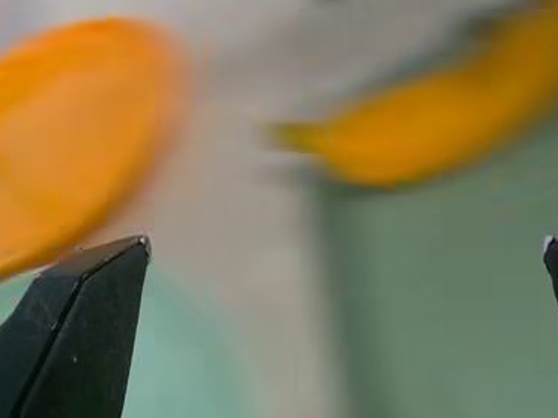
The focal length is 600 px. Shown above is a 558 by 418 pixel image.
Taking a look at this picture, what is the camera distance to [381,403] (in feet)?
0.618

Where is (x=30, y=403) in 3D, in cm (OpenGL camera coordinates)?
(-2.5, -2.0, -6.1)

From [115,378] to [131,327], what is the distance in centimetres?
1.1

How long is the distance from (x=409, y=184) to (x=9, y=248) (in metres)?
0.189

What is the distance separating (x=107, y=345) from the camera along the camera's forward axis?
0.081 metres

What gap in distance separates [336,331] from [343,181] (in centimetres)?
6.8

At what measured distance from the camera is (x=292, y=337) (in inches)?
8.46

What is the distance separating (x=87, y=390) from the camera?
0.074 meters

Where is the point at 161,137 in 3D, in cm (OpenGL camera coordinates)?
(-6.0, 3.7, -31.1)

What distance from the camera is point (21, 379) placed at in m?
0.062

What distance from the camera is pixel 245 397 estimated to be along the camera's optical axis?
206 millimetres

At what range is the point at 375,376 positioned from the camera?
0.194 m

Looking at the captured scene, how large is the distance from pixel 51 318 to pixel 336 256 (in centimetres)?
16.4

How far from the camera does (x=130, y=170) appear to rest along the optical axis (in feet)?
0.966

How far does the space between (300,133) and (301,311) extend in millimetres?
71

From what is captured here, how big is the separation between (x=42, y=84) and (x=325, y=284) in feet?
0.864

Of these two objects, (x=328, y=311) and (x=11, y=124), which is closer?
(x=328, y=311)

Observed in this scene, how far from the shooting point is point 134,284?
0.313 ft

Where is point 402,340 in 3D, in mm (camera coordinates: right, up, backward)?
(42, -44, -198)

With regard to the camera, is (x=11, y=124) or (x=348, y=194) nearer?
(x=348, y=194)
